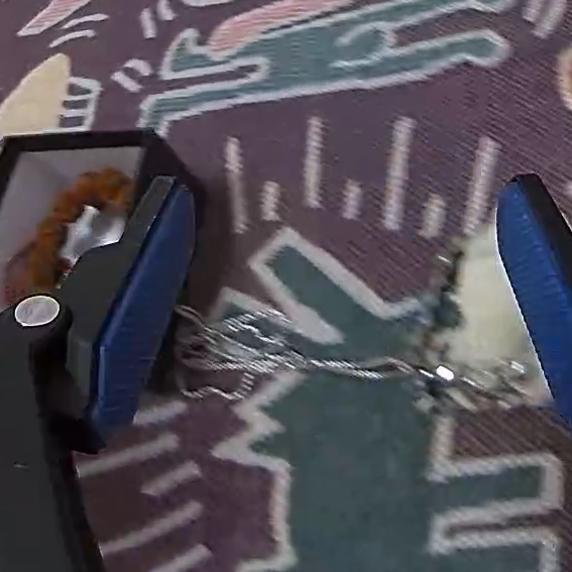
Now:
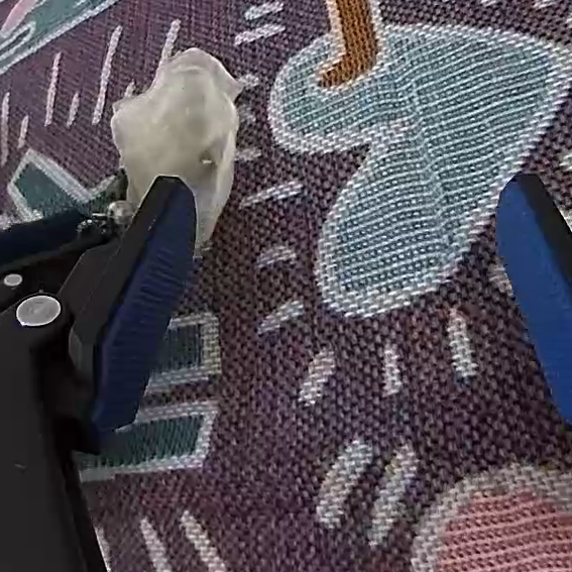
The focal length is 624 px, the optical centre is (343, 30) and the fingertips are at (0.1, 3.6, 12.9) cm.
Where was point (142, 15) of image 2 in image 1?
[441, 116]
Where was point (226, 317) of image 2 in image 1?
[569, 460]
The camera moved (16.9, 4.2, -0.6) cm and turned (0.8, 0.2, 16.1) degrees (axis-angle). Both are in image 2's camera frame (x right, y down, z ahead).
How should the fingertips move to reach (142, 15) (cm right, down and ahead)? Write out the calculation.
Match in image 1: (441, 116)
Lens distortion: small
With the camera's turn undone = (441, 116) rotated by (-0.8, -0.2, -16.1) degrees = (460, 94)
Parallax in x = 460 - 142 = 318 px
Pixels from centre = 460 - 343 = 117 px
Depth = (focal length * move right - pixels from centre * move ahead) / parallax = (624 * 16.9 - 117 * (-0.6)) / 318 = (10545.6 - (-70.2)) / 318 = 10615.8 / 318 = 33.4 cm
Right of the camera ≈ -11.2 cm
Down from the camera ≈ -0.9 cm
Offset = (right, down, depth) - fingertips = (-11.2, -0.9, 33.4) - (0.1, 3.6, 12.9) = (-11.3, -4.5, 20.5) cm
Between the fingers? no
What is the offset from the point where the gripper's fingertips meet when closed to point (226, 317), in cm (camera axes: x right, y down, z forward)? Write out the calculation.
Match in image 1: (569, 460)
Lens distortion: too large to triangulate
Estimated depth ≈ 19.2 cm
Right of the camera ≈ -4.0 cm
Down from the camera ≈ 9.7 cm
Offset = (right, down, depth) - fingertips = (-4.0, 9.7, 19.2) - (0.1, 3.6, 12.9) = (-4.1, 6.1, 6.3) cm
Between the fingers? no
